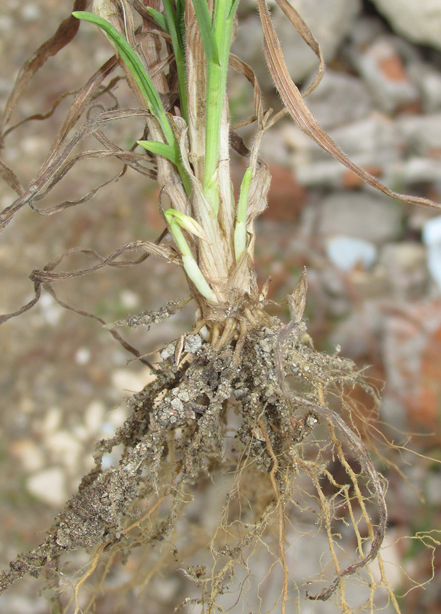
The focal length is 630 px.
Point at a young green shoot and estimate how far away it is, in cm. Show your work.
Pixel: (140, 82)
Edge pixels: (84, 11), (189, 188)
Size in the image = sqrt((189 - 84)^2 + (188 - 11)^2) = 206 px
Actual size: about 4.1 cm
Distance = focal length * actual size / size in the image = 630 * 4.1 / 206 = 12.5 cm
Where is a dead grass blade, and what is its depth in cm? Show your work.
Pixel: (104, 261)
Edge pixels: (29, 276), (172, 247)
Size in the image = sqrt((172 - 29)^2 + (276 - 247)^2) = 146 px
Actual size: about 3.3 cm
Distance = focal length * actual size / size in the image = 630 * 3.3 / 146 = 14.2 cm
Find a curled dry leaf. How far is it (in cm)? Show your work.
Pixel: (298, 298)
Edge pixels: (294, 320), (305, 267)
Size in the image = sqrt((305 - 294)^2 + (320 - 267)^2) = 54 px
Actual size: about 1.3 cm
Distance = focal length * actual size / size in the image = 630 * 1.3 / 54 = 15.2 cm
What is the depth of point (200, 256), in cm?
13.9
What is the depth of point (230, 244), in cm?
14.0
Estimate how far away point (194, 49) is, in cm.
12.8
